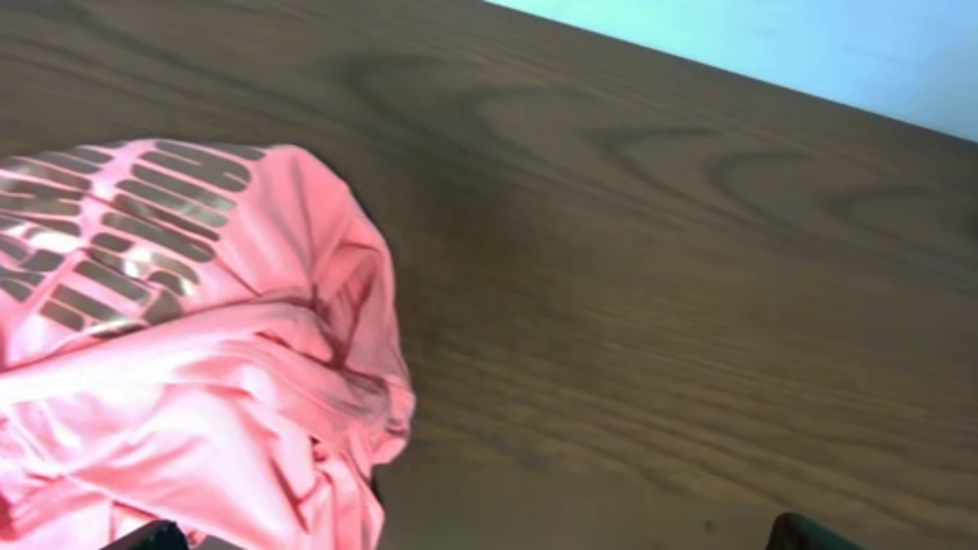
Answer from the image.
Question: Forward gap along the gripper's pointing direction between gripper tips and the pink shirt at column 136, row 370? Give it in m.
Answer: About 0.194 metres.

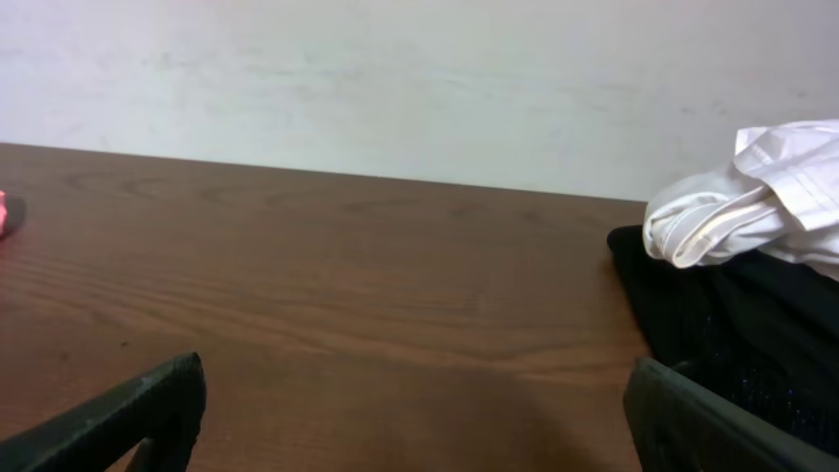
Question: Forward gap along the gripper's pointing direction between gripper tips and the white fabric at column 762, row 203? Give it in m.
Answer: About 0.186 metres.

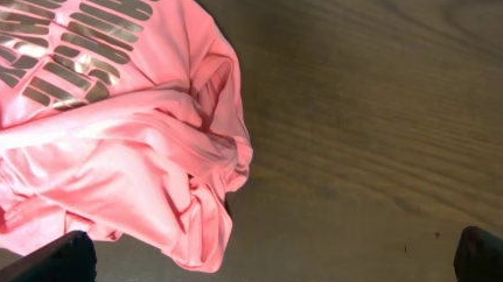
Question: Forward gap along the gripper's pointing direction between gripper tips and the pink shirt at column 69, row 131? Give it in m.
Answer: About 0.197 metres.

